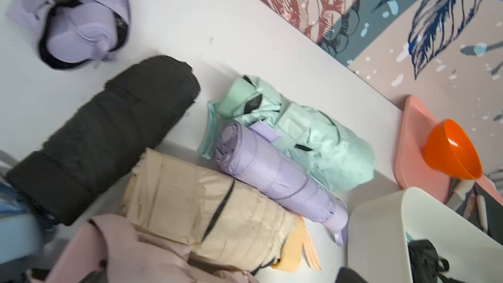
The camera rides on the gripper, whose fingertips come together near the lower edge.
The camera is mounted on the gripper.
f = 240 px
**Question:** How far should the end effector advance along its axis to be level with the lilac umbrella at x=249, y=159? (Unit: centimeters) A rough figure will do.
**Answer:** 12 cm

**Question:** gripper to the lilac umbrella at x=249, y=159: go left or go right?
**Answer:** Right

